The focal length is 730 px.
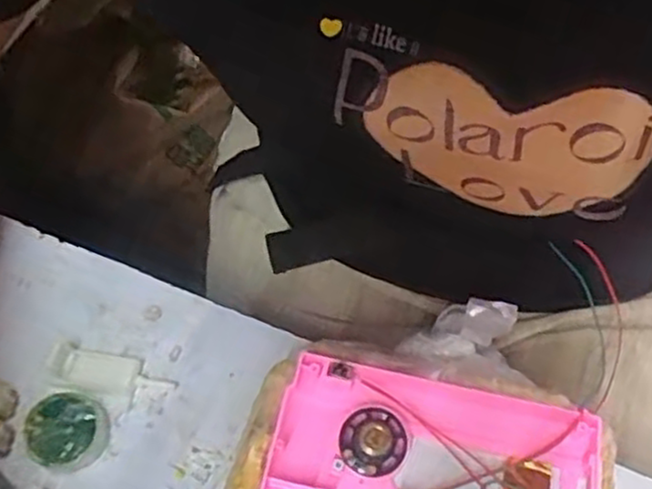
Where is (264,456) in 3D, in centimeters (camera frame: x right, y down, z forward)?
(-2.5, 8.6, 29.8)

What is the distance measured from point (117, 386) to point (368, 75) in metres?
0.197

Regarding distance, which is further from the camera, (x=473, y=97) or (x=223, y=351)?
(x=223, y=351)

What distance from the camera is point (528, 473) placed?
306mm

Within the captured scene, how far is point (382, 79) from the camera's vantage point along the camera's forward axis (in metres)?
0.257

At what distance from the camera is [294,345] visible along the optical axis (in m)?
0.364

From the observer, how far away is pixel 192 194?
3.516ft

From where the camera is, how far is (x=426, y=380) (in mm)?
319

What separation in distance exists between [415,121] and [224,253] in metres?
0.257

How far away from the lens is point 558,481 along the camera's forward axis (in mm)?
306

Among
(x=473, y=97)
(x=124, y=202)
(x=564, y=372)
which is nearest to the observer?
(x=473, y=97)

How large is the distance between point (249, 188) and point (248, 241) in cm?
3.5

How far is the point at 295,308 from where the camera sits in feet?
1.471

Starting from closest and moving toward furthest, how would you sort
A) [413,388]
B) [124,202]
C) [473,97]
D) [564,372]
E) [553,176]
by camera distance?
[473,97]
[553,176]
[413,388]
[564,372]
[124,202]

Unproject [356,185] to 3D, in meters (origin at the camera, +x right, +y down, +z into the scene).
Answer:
(0.018, -0.034, 0.416)

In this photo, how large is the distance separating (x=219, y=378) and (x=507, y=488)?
0.143 metres

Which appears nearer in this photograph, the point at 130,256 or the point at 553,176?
the point at 553,176

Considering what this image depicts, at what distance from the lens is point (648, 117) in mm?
234

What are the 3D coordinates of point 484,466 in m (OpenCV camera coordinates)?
(0.067, 0.094, 0.308)

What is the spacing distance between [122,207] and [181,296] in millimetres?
674

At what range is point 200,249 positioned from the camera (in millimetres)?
1074

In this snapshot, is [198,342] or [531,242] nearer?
[198,342]

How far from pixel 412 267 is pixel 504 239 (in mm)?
62
